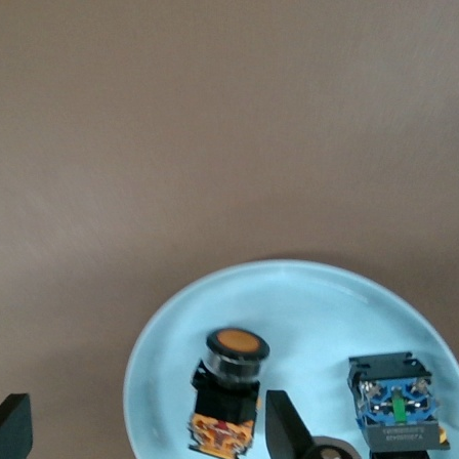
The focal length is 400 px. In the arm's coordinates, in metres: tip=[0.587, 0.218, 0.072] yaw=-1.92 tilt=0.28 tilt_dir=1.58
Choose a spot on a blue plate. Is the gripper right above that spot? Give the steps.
Blue plate: pixel (322, 315)
Spot straight below the gripper: (191, 332)
Error right in the image ≈ 0.073 m
Error up in the image ≈ 0.016 m
Image right, in the arm's axes = (cos(yaw), sin(yaw)) = (cos(-1.92), sin(-1.92)) = (-0.342, -0.940)
Image up, in the arm's axes = (-sin(yaw), cos(yaw)) = (0.940, -0.342)
Move = error right × image right + error up × image up = 0.073 × (-0.342, -0.940) + 0.016 × (0.940, -0.342) = (-0.010, -0.074) m
New position = tip + move = (0.587, 0.218) + (-0.010, -0.074) = (0.577, 0.144) m
Length of the move = √((-0.010)² + (-0.074)²) = 0.075 m
Lined up (within 0.02 m)? 0.075 ≥ 0.02, so no
